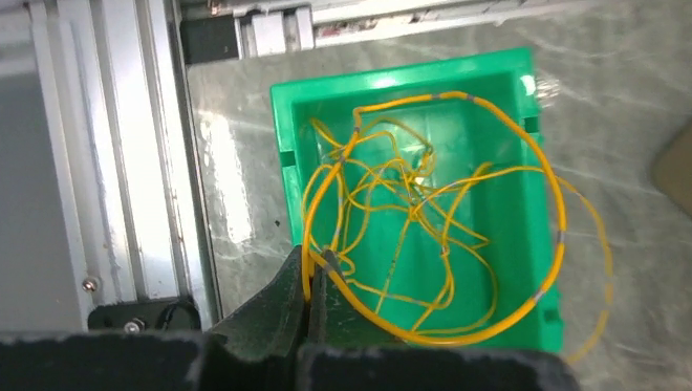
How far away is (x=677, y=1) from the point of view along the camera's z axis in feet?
0.912

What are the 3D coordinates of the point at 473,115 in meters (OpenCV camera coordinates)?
(0.075, -0.047, 0.270)

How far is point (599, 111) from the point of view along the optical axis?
283mm

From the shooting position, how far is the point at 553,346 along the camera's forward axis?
0.694 feet

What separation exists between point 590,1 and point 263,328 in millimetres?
301

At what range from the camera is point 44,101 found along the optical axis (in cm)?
28.7

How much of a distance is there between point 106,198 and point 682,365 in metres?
0.386

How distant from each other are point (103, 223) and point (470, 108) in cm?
24.3

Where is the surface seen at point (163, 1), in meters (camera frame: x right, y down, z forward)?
(-0.116, -0.123, 0.284)

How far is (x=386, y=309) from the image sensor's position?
11.34 inches

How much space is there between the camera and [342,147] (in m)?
0.273

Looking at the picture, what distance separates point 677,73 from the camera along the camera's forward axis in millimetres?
280

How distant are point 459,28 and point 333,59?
0.262ft

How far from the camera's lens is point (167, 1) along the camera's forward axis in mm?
287
